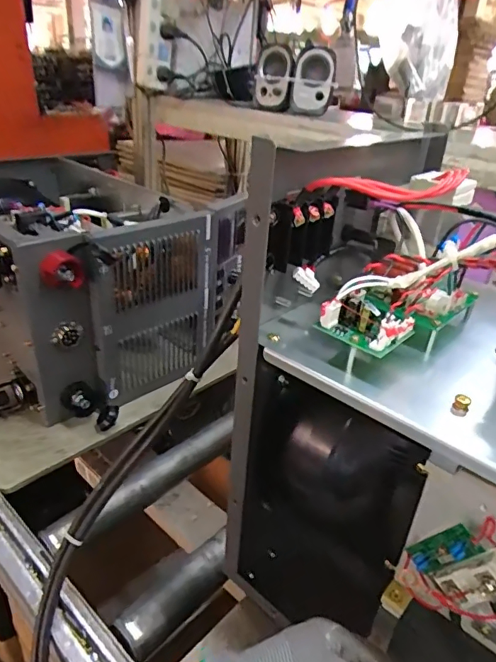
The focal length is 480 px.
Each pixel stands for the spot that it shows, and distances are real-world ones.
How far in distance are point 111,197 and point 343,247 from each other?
0.668 meters

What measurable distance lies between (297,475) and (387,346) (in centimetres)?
19.6

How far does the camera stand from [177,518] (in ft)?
2.841

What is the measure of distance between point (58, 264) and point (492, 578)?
0.529 m

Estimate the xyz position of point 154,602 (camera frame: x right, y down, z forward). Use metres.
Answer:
(-0.097, 0.281, 0.496)

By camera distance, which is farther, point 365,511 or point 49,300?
point 49,300

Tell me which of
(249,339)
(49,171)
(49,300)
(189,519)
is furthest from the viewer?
(49,171)

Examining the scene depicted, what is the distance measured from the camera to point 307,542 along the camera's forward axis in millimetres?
536

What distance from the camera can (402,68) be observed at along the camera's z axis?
1.001 meters

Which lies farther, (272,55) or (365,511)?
(272,55)

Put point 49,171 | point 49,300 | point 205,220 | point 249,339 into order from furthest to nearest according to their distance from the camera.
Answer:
point 49,171 → point 205,220 → point 49,300 → point 249,339

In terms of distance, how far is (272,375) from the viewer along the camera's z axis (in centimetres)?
42.2

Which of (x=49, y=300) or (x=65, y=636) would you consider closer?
(x=65, y=636)

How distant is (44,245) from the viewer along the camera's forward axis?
0.574 m

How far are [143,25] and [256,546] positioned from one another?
110.2 centimetres

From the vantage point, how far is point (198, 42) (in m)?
1.106

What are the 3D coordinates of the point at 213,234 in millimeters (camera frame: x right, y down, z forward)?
(-53, -148, 740)

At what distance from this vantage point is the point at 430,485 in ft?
1.234

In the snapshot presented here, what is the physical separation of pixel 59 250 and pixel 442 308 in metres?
0.440

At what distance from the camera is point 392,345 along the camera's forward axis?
32.7cm

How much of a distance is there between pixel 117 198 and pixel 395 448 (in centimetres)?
77.6

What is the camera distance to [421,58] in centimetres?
101.1

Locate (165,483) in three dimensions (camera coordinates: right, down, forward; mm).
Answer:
(-115, 211, 667)
